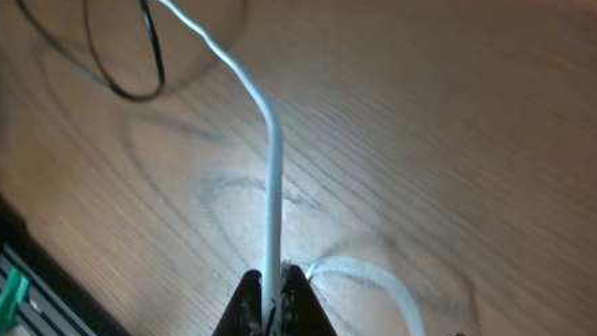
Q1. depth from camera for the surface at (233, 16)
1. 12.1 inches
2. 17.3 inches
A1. 1

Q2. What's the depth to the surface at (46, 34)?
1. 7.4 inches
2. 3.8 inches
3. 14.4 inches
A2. 3

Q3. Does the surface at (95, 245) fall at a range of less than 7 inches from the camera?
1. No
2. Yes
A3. 1

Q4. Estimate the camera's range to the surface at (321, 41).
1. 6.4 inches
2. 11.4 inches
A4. 2

